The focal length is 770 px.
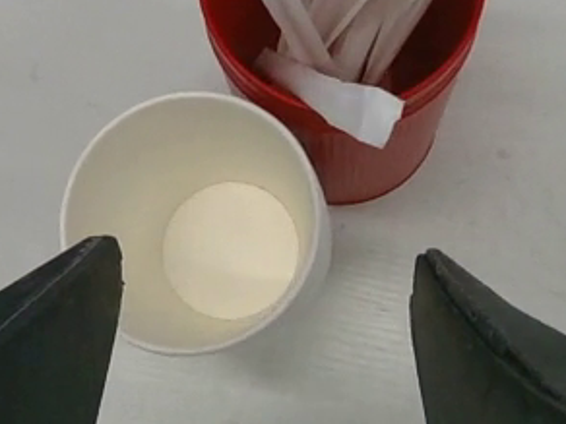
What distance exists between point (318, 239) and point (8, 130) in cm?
24.0

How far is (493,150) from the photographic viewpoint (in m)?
0.408

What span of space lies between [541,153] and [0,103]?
0.304 meters

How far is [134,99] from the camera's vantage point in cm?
43.0

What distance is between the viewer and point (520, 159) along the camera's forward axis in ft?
1.331

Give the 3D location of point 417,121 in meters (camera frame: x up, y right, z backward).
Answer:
(0.036, 0.052, -0.294)

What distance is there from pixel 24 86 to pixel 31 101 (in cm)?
1.1

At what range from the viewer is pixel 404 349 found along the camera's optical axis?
391 mm

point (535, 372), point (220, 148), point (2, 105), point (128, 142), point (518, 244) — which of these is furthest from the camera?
point (2, 105)

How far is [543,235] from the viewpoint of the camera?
39.7 centimetres

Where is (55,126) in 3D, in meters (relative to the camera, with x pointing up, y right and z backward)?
(0.049, -0.129, -0.430)

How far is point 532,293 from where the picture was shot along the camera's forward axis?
1.284ft

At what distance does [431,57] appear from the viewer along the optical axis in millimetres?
327

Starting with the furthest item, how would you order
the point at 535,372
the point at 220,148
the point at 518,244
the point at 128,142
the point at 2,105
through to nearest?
the point at 2,105 > the point at 518,244 > the point at 220,148 > the point at 128,142 > the point at 535,372

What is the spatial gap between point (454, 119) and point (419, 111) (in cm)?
14.3

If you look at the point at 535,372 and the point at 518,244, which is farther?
the point at 518,244

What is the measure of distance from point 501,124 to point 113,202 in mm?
225

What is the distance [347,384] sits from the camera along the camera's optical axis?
390 millimetres

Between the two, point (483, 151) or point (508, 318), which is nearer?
point (508, 318)

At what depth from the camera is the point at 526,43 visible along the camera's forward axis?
0.418m

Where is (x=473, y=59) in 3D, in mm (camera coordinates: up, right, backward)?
(85, 106, -419)

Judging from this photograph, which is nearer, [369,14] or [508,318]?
[508,318]

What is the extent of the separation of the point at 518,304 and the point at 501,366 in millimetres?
318
